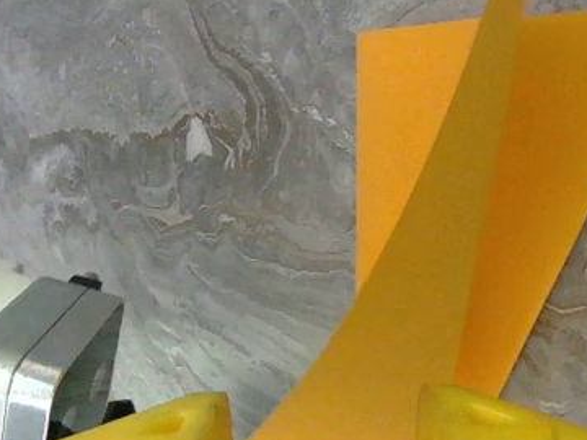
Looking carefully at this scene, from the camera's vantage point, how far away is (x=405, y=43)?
0.162 m

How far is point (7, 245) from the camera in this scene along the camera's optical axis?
0.529 metres

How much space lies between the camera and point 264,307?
0.230 m

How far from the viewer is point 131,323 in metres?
0.329

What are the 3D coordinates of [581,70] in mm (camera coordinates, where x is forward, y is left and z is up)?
(124, -58, 30)

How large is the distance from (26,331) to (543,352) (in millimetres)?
115

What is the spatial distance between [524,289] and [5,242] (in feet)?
1.597

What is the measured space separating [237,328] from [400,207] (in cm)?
10.3

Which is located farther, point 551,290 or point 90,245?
point 90,245

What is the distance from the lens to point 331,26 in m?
0.191

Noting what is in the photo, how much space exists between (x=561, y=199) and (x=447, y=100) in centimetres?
3.7

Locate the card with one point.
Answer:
[472,178]

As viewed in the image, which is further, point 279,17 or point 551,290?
point 279,17

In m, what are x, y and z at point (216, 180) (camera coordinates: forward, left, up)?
(0.252, 0.030, 0.016)

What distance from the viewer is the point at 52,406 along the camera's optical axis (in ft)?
0.455

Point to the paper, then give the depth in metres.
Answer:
[561, 162], 0.130 metres

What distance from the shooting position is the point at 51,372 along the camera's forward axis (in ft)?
0.450

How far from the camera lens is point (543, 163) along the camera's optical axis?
0.433ft

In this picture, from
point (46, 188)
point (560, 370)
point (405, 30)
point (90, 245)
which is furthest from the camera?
point (46, 188)
